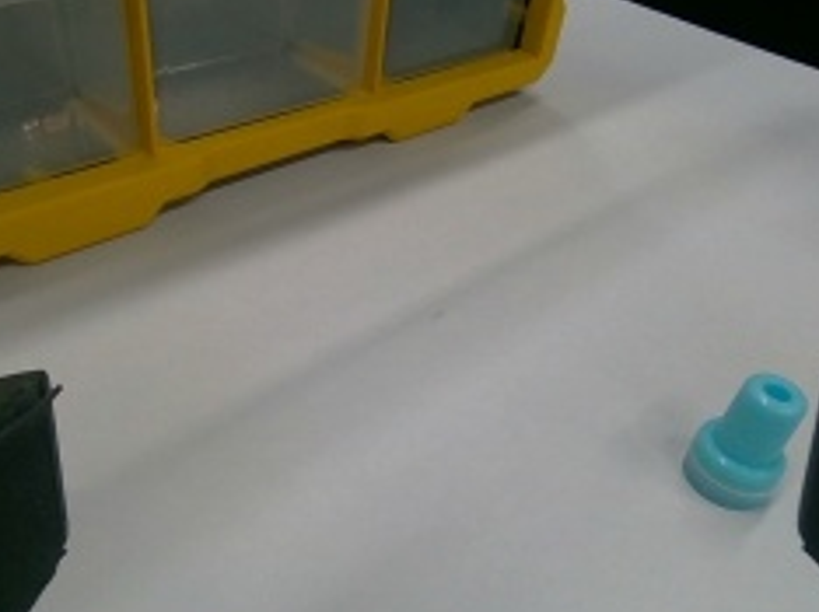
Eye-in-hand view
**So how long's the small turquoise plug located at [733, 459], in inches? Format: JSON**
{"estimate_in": 1.6}

